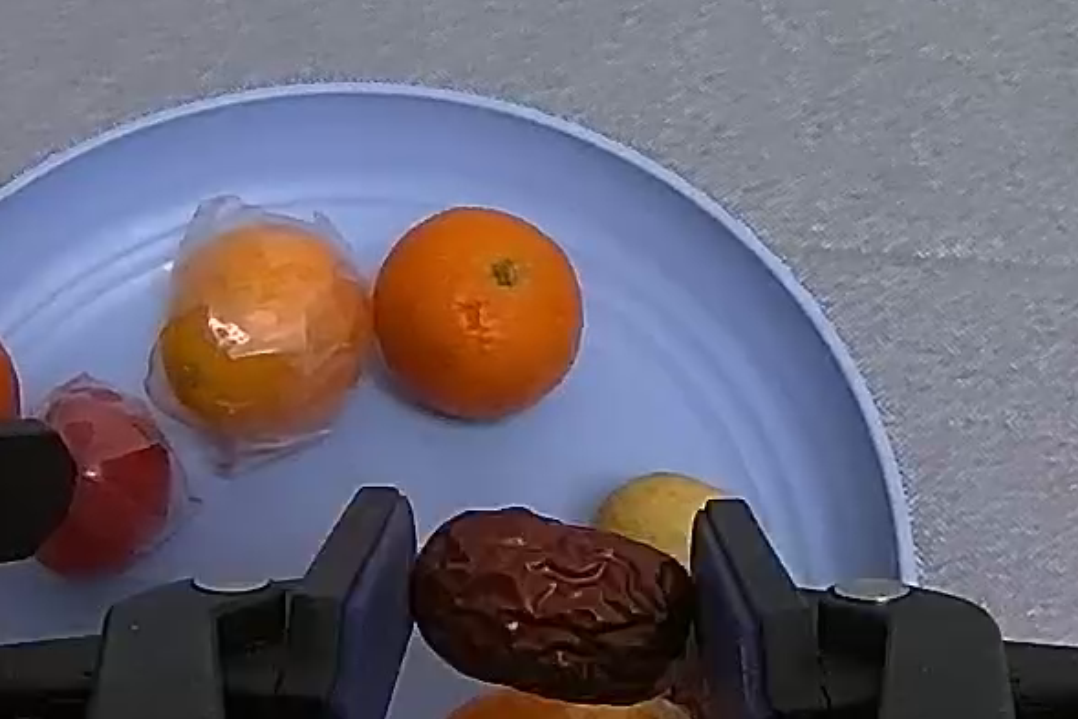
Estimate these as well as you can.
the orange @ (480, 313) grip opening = 3.7 cm
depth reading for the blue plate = 25.1 cm
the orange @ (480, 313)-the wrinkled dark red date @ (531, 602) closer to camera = The wrinkled dark red date
